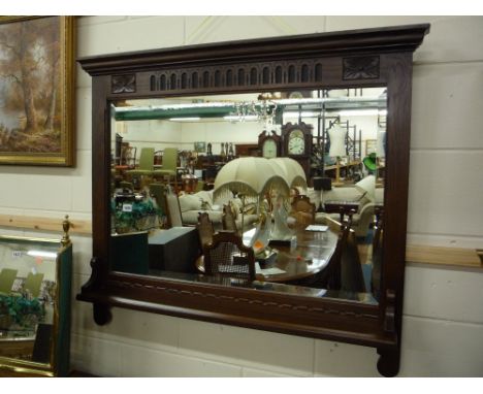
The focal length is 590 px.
### Ignore everything else; how wide is the oak framed wall mirror at x=269, y=124, in m? Answer in a sentence.
I'd put it at 0.93 m.

### need width of the mirror glass at x=268, y=219
(in m) Tell me briefly.
0.83 m or so.

### Estimate the distance between the camera and the mirror glass at x=268, y=219. (in m) Answer in a sentence.
It's about 1.83 m away.

### need distance the mirror glass at x=268, y=219 to the oak framed wall mirror at x=269, y=124
(in m) Tell me briefly.
Approximately 0.30 m.

